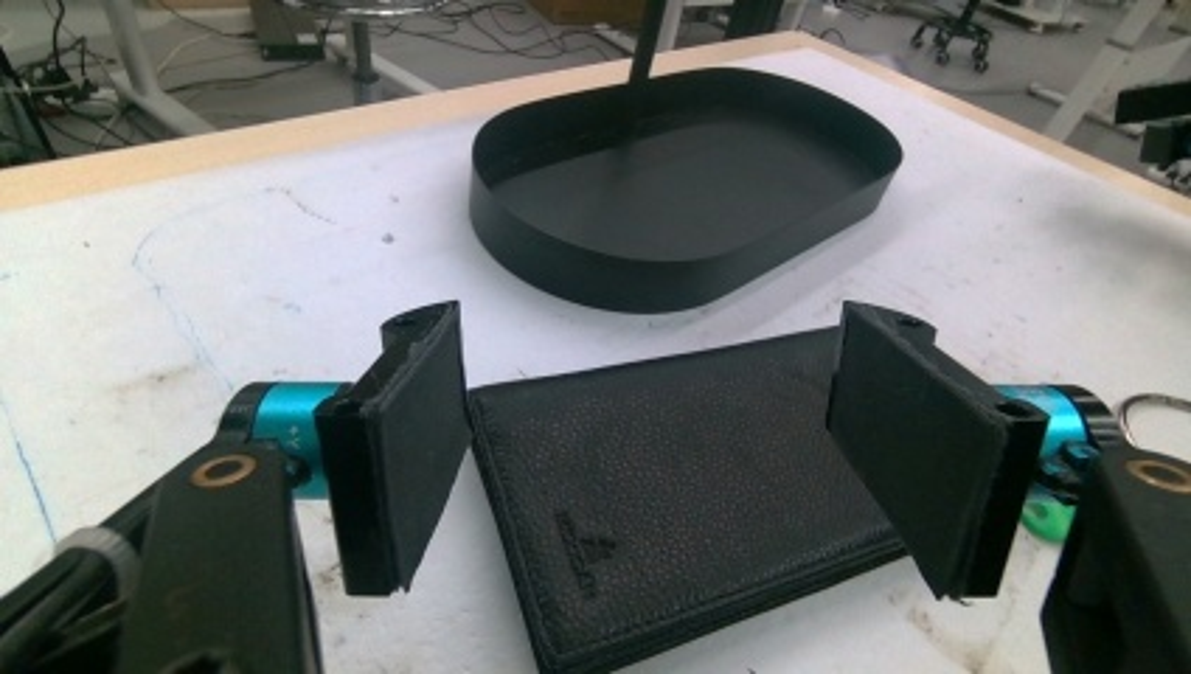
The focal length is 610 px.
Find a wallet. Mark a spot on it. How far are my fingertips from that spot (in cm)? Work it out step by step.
Where the fingertips would meet: at (647, 377), depth: about 11.4 cm
Wallet: at (689, 512), depth: about 18.8 cm
Forward = object depth - fingertip depth = 18.8 - 11.4 = 7.4 cm
Right of the fingertips: about 1.9 cm
Down from the fingertips: about 4.7 cm
Straight-line distance = sqrt(forward^2 + right^2 + down^2) = sqrt(7.4^2 + 1.9^2 + 4.7^2) = 9.0 cm
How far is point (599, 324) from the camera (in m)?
0.266
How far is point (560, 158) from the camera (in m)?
0.362
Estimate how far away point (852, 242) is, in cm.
35.1
